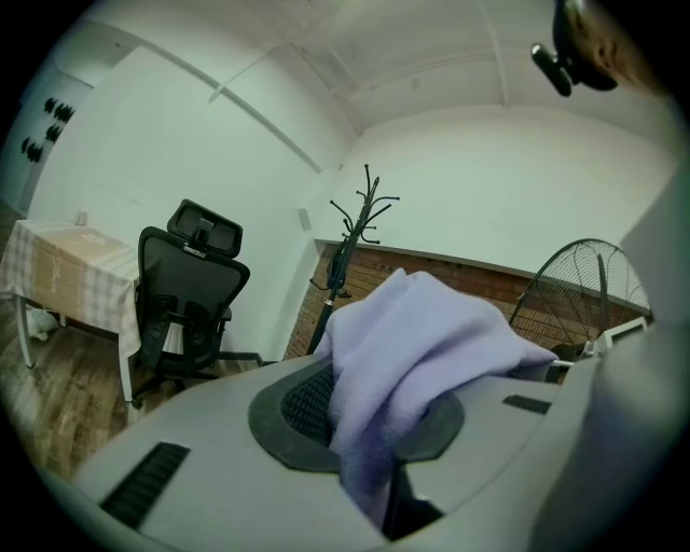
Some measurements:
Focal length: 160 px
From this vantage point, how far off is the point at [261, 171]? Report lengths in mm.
1155 millimeters
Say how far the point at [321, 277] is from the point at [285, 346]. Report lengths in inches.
32.1 inches
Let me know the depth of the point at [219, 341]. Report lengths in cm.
83.8 centimeters
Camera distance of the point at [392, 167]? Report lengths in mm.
1246 millimeters
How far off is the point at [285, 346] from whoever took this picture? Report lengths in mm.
1532 millimeters
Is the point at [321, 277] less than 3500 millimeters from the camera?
yes
